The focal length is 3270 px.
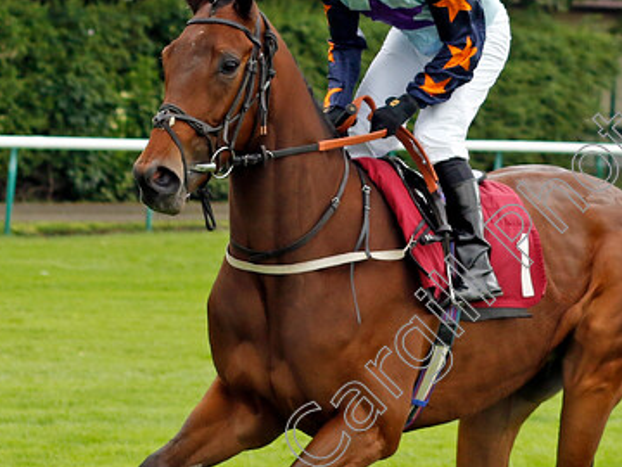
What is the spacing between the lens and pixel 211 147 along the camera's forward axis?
8.41 metres

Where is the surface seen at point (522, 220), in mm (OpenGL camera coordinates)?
(684, 42, -10563)

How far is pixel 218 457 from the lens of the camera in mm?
8980

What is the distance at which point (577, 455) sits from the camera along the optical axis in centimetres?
1071

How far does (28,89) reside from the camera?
3286cm

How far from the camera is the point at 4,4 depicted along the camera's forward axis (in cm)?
3271

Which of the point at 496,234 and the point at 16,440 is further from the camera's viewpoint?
the point at 16,440

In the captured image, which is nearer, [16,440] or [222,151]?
[222,151]

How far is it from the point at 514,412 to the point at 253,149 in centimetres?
225

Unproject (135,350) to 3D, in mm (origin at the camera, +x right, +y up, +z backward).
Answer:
(-1147, -763, -21370)

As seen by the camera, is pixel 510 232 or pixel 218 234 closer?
pixel 510 232

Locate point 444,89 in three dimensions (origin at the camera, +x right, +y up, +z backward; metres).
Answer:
(0.40, 0.43, -9.66)

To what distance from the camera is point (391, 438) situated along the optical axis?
9238 millimetres

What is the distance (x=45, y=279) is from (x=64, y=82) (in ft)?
24.4

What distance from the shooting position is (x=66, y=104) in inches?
1305

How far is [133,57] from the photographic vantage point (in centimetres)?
3446

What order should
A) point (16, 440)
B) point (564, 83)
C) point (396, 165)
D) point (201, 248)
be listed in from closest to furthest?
point (396, 165), point (16, 440), point (201, 248), point (564, 83)

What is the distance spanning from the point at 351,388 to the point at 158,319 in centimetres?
1460

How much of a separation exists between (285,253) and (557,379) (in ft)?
8.02

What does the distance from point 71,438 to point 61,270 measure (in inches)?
420

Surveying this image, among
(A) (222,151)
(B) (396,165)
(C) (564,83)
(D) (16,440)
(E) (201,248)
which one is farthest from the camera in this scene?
(C) (564,83)

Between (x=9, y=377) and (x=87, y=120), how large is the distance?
1445 centimetres

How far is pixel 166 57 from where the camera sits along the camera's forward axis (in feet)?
28.0
